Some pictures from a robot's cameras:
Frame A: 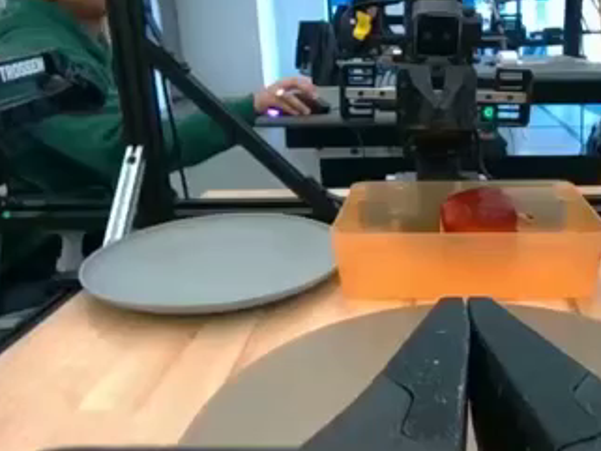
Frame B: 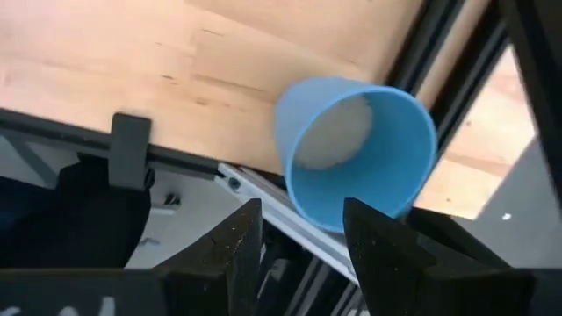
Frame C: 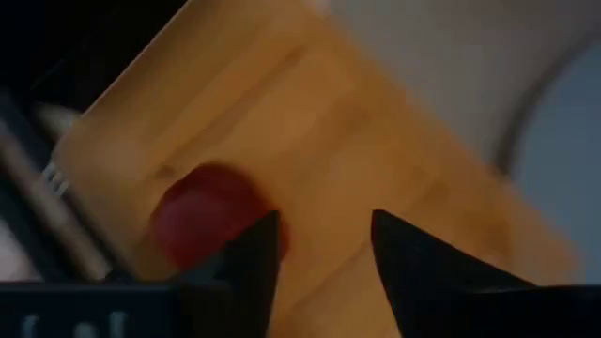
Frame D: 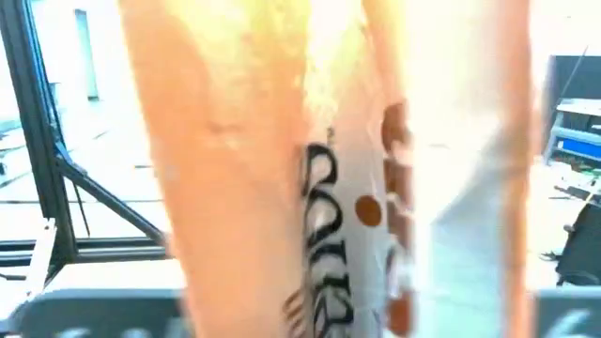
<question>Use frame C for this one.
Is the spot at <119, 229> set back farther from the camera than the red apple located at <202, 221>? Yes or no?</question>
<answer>yes</answer>
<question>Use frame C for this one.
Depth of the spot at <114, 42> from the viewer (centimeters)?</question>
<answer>24.0 centimetres</answer>
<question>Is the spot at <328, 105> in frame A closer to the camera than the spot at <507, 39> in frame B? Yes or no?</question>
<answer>no</answer>
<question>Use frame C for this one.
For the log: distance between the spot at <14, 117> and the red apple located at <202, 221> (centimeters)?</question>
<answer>20.0 centimetres</answer>
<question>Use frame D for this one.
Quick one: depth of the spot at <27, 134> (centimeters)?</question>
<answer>52.6 centimetres</answer>
